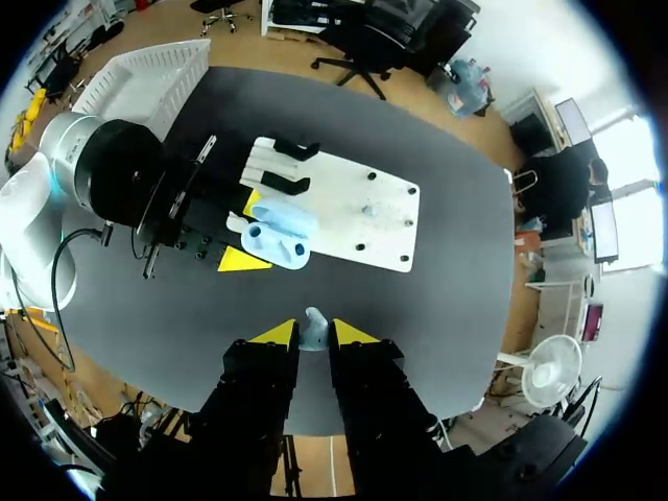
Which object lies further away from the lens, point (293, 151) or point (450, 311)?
Point (450, 311)
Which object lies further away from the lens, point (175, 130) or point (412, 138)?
Point (412, 138)
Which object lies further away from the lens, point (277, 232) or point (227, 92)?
Point (227, 92)
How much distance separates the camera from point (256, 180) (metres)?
0.313 meters
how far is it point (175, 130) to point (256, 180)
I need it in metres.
0.201 meters
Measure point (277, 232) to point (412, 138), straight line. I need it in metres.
0.389 meters
